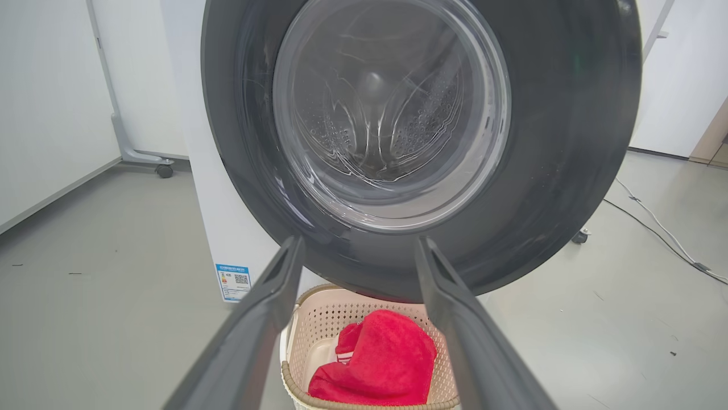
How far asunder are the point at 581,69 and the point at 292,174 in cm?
35.8

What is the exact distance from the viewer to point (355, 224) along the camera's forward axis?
0.435 metres

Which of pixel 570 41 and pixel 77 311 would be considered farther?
pixel 77 311

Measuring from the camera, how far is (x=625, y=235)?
95.7cm

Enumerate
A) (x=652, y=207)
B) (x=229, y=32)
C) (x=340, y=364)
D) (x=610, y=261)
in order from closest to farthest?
(x=229, y=32), (x=340, y=364), (x=610, y=261), (x=652, y=207)

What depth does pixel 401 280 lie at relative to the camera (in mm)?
406

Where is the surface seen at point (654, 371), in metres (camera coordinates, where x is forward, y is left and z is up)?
(0.514, -0.568, -0.305)

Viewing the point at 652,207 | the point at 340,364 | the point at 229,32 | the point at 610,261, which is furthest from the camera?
the point at 652,207

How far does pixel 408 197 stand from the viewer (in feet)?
1.418

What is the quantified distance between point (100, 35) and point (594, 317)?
1527mm

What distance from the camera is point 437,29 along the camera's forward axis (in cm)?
33.9

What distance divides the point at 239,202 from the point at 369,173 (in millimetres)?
219

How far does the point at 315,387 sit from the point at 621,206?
1420 millimetres

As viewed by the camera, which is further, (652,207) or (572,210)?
(652,207)

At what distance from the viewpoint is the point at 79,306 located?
48.7 cm

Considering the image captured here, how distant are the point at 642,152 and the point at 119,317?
2925 millimetres

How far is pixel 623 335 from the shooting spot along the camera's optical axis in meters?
0.584

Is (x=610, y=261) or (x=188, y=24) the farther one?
(x=610, y=261)

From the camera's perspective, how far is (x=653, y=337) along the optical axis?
0.584m

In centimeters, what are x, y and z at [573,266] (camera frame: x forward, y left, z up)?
(77.8, -58.8, -14.0)

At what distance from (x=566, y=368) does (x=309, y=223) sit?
56.1 cm

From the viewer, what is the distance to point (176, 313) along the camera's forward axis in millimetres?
516

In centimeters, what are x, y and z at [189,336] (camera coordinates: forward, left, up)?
(48.3, 31.8, -21.2)
